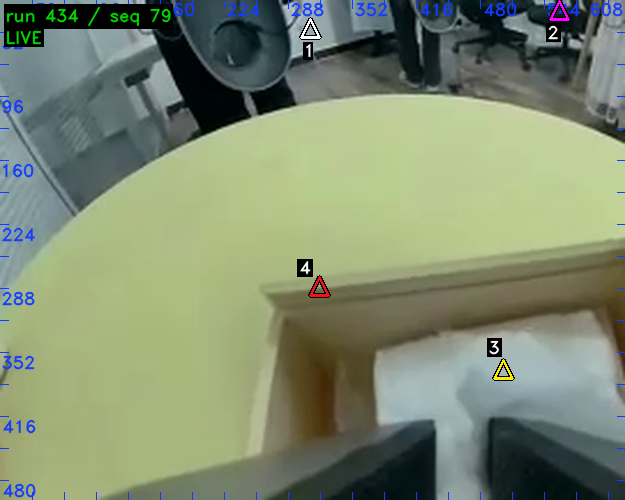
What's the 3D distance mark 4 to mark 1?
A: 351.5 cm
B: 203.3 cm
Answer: A
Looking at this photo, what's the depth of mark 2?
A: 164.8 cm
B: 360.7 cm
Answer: A
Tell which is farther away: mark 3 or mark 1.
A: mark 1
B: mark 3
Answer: A
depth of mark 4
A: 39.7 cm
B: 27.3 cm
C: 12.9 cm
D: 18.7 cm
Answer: C
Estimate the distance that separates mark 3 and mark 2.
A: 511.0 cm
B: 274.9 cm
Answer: B
